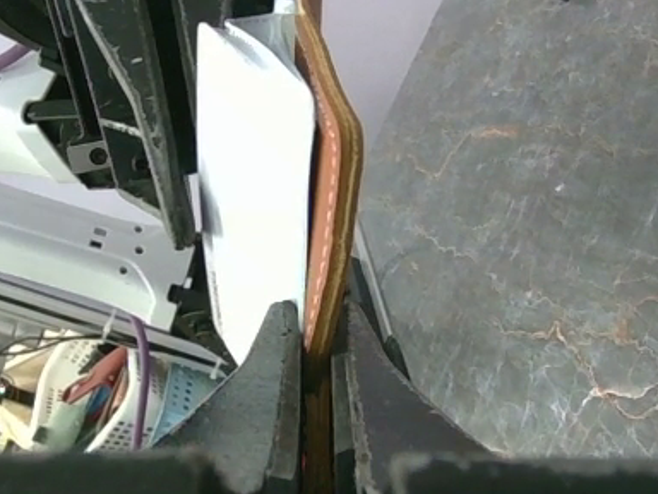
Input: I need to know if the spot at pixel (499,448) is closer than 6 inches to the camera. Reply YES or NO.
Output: NO.
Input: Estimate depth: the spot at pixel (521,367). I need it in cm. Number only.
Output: 37.0
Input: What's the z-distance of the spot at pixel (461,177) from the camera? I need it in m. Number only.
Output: 0.518
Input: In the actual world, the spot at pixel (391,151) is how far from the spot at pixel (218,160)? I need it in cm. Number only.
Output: 53.2
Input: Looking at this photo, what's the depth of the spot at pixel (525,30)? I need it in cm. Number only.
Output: 49.9
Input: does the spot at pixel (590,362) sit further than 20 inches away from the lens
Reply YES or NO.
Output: NO.
